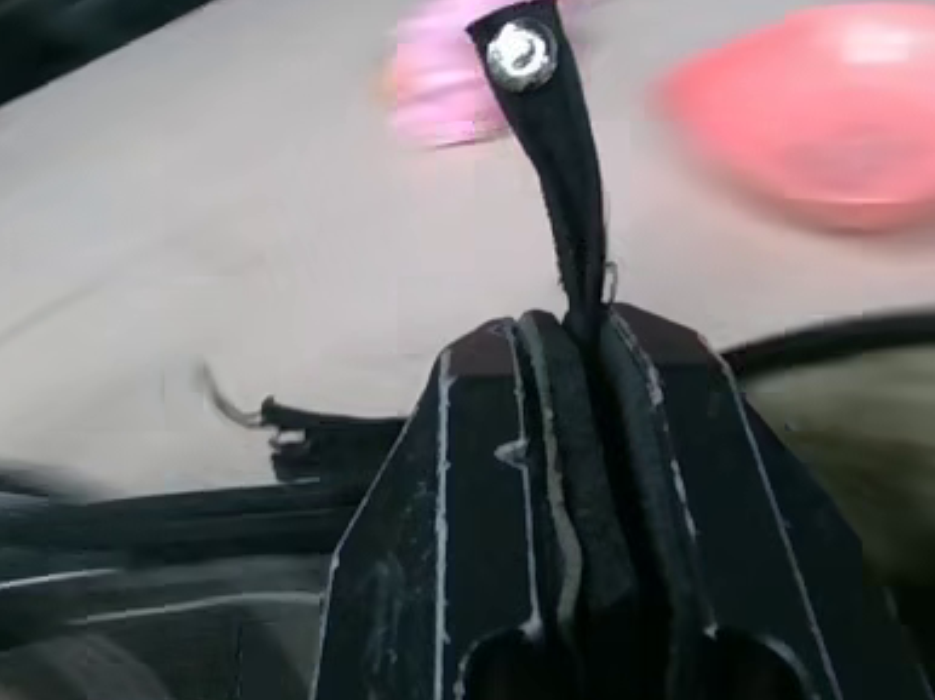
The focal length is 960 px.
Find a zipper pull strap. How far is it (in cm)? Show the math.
Pixel: (551, 156)
Endpoints: (510, 5), (603, 285)
Size in pixels = √((603 - 510)² + (285 - 5)²) = 295 px
True size ≈ 2.8 cm
Distance from the camera = focal length × true size / size in pixels = 960 × 2.8 / 295 = 9.1 cm
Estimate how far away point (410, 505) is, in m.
0.066
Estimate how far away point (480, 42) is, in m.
0.092
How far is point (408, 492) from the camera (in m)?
0.068
